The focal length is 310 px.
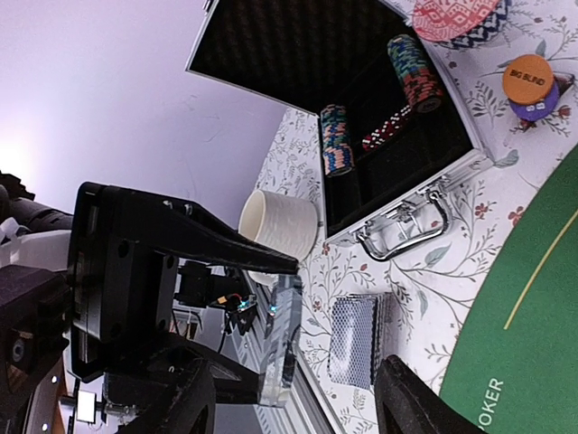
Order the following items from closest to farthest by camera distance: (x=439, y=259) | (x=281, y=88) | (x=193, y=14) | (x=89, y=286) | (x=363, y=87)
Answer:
(x=89, y=286) → (x=439, y=259) → (x=363, y=87) → (x=281, y=88) → (x=193, y=14)

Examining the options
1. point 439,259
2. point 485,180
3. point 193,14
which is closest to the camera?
point 485,180

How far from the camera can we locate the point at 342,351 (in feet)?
0.934

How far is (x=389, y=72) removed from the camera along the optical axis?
0.336m

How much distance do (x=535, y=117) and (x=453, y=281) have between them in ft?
0.492

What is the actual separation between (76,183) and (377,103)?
26.70 inches

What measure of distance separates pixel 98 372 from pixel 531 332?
0.265 m

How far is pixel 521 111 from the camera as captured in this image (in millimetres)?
187

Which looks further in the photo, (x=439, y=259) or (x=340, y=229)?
(x=340, y=229)

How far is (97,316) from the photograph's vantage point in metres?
0.111

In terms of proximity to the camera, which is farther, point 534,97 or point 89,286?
point 534,97

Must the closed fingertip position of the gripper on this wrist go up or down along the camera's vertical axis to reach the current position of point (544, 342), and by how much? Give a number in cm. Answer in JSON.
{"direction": "down", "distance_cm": 3.3}

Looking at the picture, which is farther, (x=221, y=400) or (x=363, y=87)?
(x=363, y=87)

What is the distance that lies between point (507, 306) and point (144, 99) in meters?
0.722

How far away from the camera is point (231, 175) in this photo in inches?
29.46

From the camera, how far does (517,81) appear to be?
0.187m

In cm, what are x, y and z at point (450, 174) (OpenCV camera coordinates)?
(13.2, -3.4, 23.1)

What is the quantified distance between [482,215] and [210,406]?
0.236 m

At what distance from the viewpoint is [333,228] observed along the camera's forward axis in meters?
0.344

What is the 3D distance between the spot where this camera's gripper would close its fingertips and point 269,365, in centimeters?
1.3

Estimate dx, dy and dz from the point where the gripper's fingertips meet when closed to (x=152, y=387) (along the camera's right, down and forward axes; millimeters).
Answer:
(-63, 24, 19)

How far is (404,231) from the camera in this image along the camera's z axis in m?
0.292

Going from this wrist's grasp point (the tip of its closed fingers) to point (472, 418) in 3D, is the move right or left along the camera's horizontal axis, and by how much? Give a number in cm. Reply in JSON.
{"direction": "right", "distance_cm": 13.7}

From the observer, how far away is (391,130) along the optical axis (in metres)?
0.321

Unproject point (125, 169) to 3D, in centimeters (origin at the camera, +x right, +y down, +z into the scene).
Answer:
(-39.0, -10.7, 64.9)

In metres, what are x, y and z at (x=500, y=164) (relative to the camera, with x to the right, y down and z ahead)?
(0.174, -0.042, 0.212)

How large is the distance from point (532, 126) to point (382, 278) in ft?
0.676
